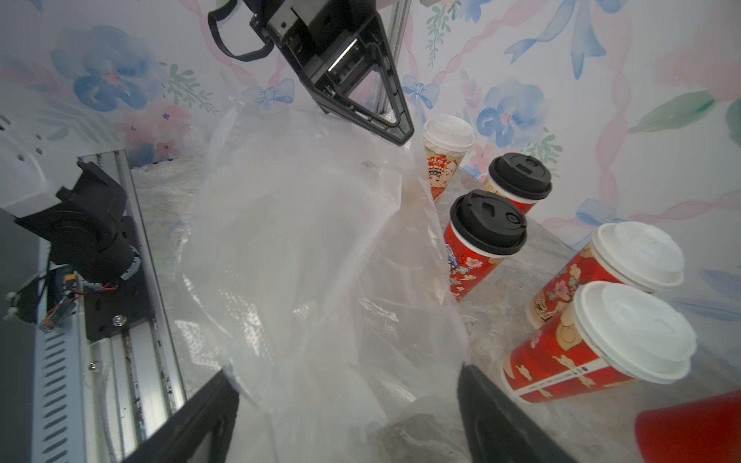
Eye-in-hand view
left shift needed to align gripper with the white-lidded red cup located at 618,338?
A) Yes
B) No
B) No
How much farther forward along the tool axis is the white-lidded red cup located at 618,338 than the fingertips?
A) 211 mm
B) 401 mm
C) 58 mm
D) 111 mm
D) 111 mm
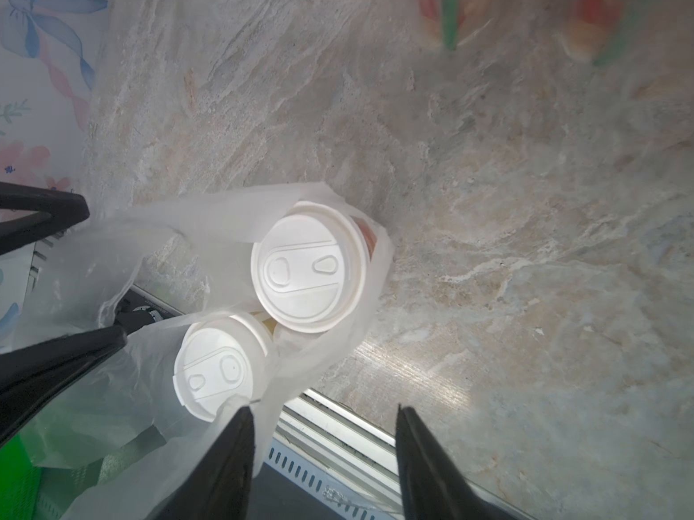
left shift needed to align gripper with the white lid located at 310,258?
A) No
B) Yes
B) Yes
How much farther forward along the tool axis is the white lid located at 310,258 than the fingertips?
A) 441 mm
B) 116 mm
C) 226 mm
B) 116 mm
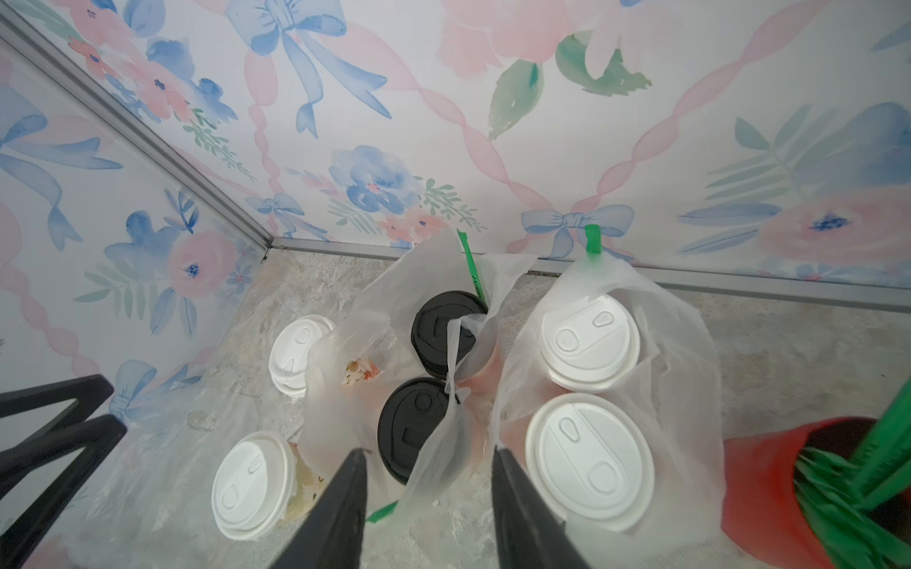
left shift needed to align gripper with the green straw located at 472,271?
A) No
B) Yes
A) No
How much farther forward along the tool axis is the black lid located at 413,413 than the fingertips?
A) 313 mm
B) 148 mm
B) 148 mm
